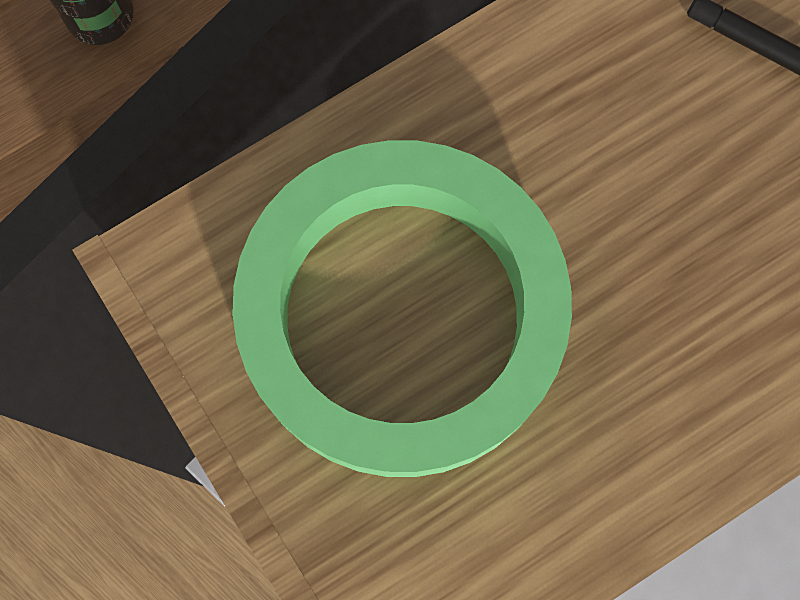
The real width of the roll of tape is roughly 10.5 cm.
